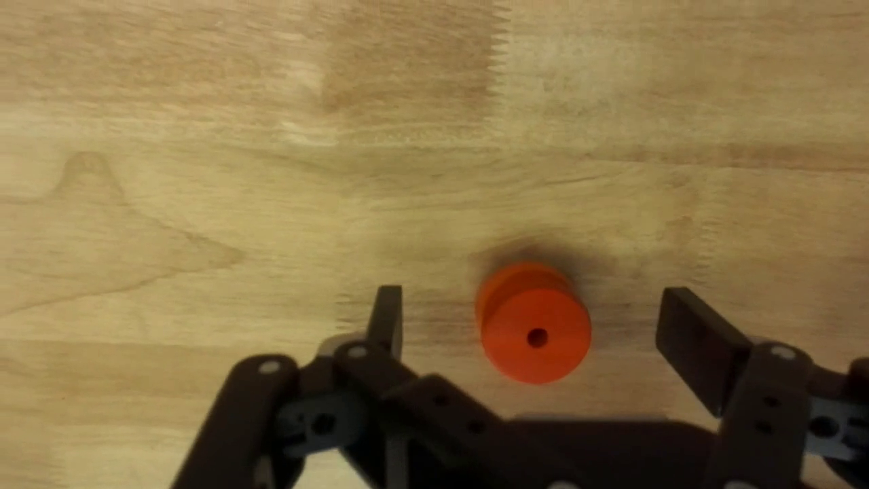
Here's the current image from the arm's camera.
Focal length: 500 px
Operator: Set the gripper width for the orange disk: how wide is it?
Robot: About 3.5 cm.
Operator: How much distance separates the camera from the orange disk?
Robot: About 16.5 cm.
